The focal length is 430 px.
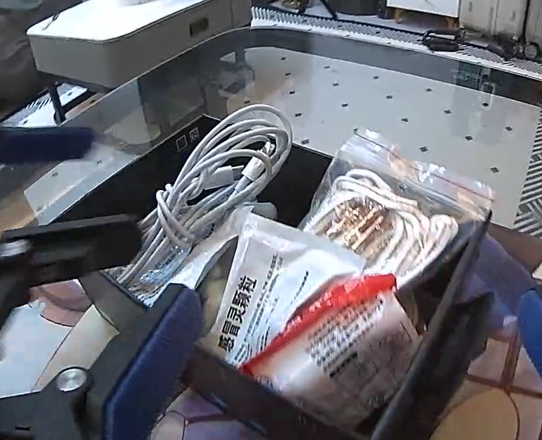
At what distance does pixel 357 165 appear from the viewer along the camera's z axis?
0.20 m

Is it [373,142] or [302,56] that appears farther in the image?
[302,56]

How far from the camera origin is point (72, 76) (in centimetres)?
114.0

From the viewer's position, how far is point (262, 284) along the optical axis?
187 millimetres

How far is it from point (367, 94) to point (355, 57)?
0.341 feet

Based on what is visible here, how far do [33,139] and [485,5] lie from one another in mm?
1842

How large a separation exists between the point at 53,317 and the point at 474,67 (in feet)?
1.65

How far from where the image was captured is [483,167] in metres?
0.33

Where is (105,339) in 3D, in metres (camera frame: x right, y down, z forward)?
(-0.097, 0.069, 0.231)

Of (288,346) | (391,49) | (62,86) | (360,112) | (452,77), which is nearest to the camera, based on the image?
(288,346)

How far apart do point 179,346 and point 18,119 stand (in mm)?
1777

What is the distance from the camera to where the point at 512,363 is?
19.0cm

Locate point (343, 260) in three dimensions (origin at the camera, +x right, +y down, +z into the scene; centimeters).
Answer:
(2.8, 1.6, 16.8)

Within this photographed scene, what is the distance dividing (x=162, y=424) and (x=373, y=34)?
1.88 m

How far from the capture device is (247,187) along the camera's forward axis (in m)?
0.21

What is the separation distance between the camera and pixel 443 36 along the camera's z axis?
63.99 inches

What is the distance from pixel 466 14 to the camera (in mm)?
1564

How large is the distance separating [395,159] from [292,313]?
0.09m

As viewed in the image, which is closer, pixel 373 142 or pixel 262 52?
pixel 373 142

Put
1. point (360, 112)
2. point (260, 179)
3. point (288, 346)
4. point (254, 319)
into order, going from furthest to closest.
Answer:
point (360, 112), point (260, 179), point (254, 319), point (288, 346)

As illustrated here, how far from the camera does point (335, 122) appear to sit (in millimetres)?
402

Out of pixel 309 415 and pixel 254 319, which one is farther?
pixel 254 319

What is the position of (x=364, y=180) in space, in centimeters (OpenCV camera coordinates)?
(4.2, -1.8, 19.1)
